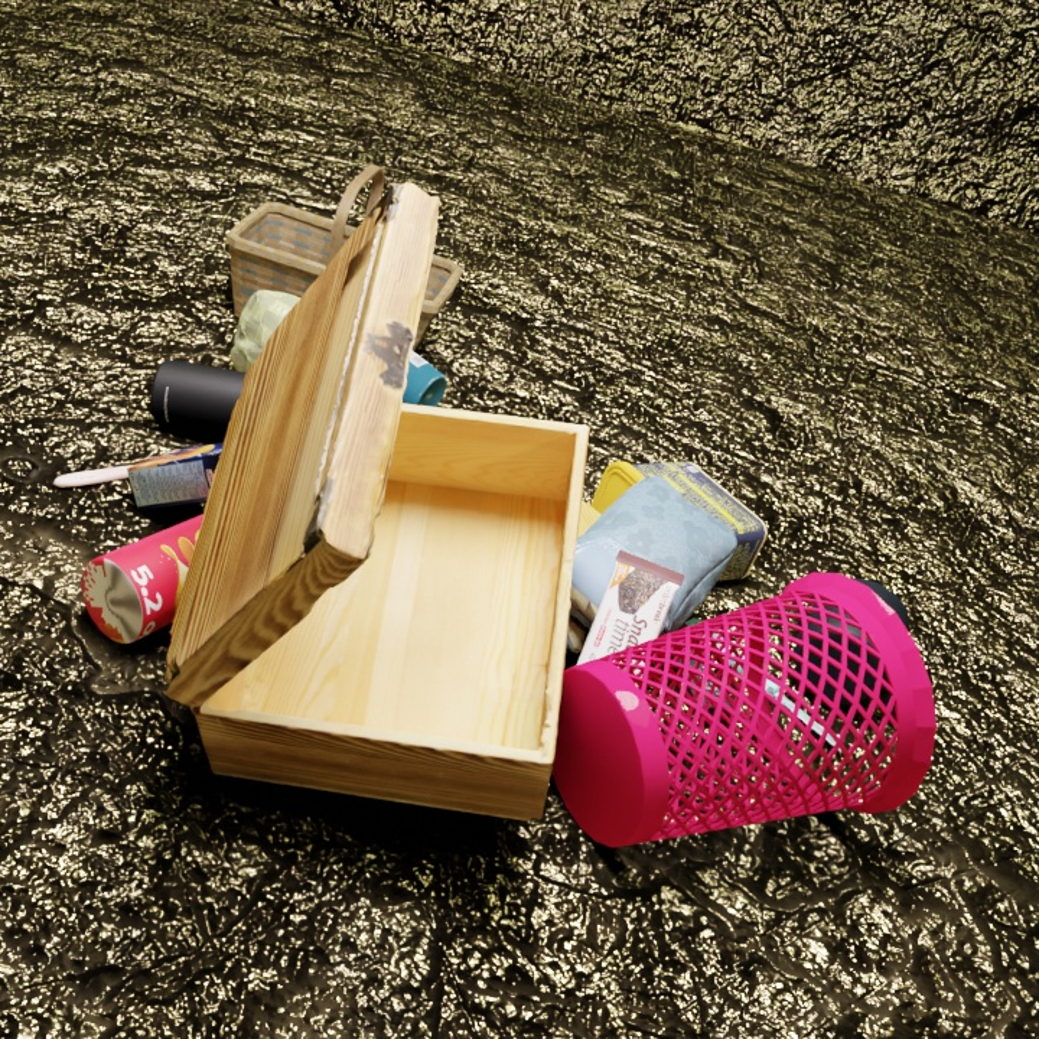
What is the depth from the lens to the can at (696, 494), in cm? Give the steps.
Opposite edges: (607, 465), (760, 551)
True size across the view ≈ 16.9 cm
Size in pixels = √((760 − 607)² + (551 − 465)²) = 176 px
Focal length ≈ 1320 px
Depth = focal length × true size ÷ size in pixels = 1320 × 16.9 ÷ 176 = 126.7 cm
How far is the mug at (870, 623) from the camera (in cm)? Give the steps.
Opposite edges: (787, 586), (903, 720)
True size across the view ≈ 15.5 cm
Size in pixels = √((903 − 787)² + (720 − 586)²) = 177 px
Depth = focal length × true size ÷ size in pixels = 1320 × 15.5 ÷ 177 = 115.6 cm
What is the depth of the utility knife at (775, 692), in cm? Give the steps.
Opposite edges: (730, 653), (835, 744)
True size across the view ≈ 12.0 cm
Size in pixels = √((835 − 730)² + (744 − 653)²) = 139 px
Depth = focal length × true size ÷ size in pixels = 1320 × 12.0 ÷ 139 = 114.0 cm
